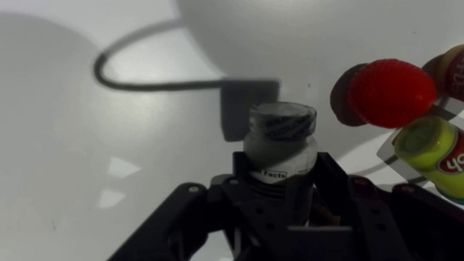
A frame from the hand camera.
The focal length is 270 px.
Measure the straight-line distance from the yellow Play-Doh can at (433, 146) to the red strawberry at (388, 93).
Straight line: 0.056 meters.
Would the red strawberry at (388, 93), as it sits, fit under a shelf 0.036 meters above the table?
No.
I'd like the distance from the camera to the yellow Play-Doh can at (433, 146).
I'd say 0.171 meters.
